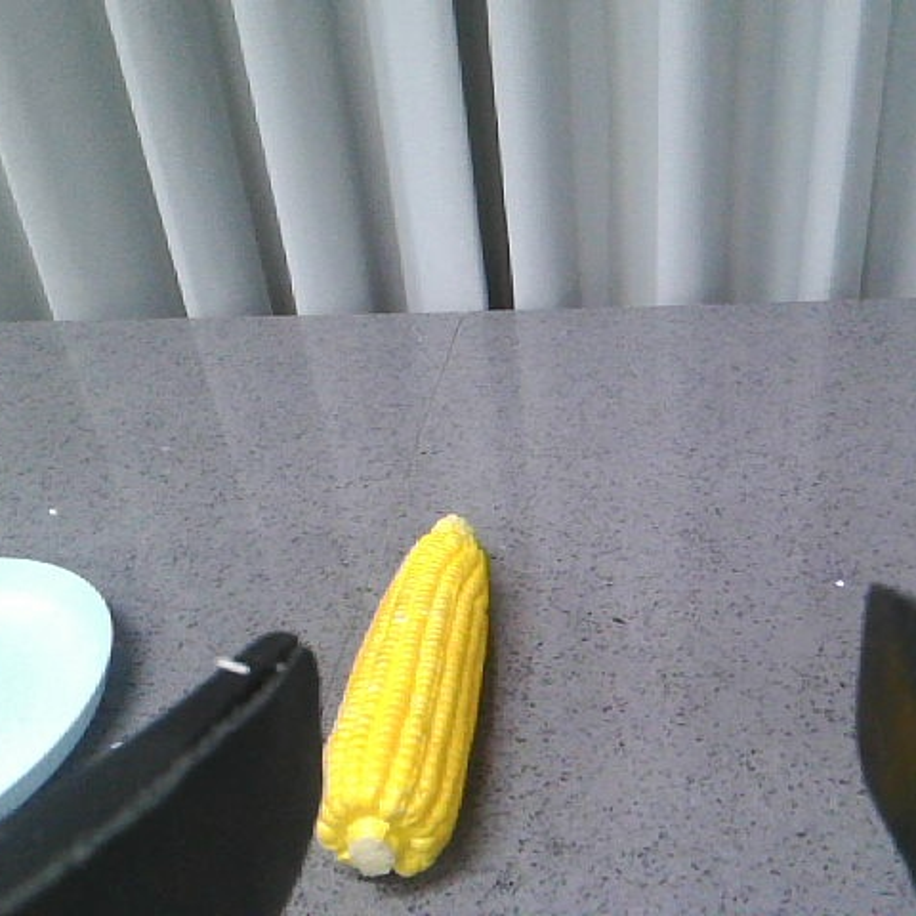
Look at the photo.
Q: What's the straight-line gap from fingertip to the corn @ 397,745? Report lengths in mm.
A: 221 mm in a straight line.
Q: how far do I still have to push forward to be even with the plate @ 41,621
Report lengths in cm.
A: 28.0 cm or so.
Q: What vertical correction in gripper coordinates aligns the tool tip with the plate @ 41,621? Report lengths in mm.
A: Go 163 mm down.
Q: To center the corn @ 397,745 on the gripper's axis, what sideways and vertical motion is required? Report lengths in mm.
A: Move the gripper 64 mm left and 137 mm down.
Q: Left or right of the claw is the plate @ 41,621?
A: Left, judging by the image.
